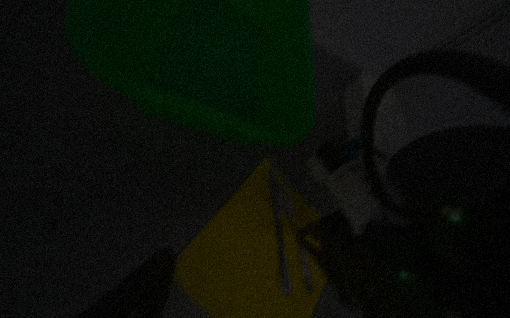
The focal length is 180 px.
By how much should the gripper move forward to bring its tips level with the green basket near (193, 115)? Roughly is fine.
about 11cm
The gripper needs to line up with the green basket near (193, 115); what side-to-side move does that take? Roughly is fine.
left: 6cm
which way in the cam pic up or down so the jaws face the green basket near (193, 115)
up
